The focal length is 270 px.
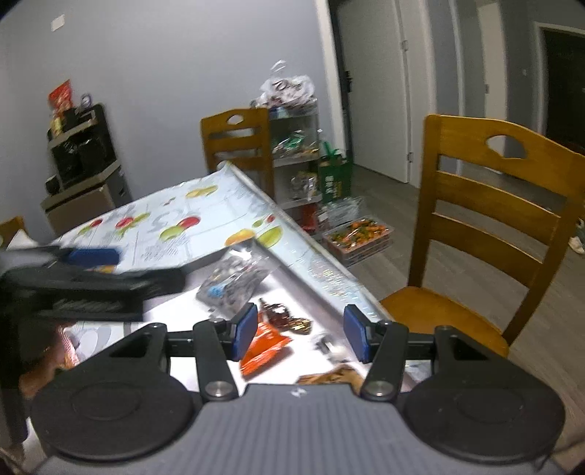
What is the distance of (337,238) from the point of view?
5.182ft

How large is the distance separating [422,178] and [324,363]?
1.845ft

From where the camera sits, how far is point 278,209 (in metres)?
0.439

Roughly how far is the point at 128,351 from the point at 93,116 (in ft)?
5.148

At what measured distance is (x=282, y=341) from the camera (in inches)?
9.28

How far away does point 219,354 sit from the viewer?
7.1 centimetres

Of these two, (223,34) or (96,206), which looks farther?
(223,34)

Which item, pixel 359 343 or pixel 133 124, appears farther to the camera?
pixel 133 124

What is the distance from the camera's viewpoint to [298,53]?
132.1cm

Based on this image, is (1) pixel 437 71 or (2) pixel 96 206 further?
(1) pixel 437 71

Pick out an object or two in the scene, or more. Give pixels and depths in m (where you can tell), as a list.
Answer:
- orange packet [261,348]: 0.230 m
- wrapped candy [285,320]: 0.264 m
- wooden chair [490,227]

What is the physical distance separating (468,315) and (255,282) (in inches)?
23.84

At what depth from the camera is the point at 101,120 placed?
1.059m

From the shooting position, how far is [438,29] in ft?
4.745

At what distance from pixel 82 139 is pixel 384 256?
185.3 cm

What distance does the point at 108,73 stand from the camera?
992 millimetres

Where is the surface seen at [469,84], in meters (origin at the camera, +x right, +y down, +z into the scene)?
(1.773, -1.634, 2.033)

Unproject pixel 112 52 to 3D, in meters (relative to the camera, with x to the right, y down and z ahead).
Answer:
(-1.015, -1.047, 0.939)
